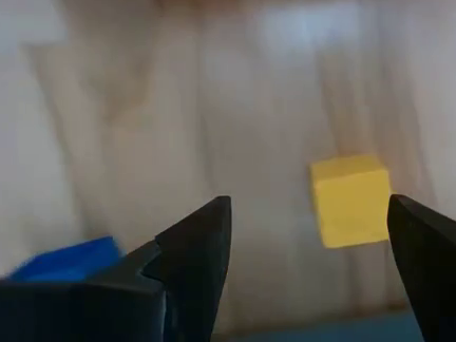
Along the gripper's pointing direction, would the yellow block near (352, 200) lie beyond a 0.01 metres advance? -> yes
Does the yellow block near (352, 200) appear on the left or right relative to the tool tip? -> That's right.
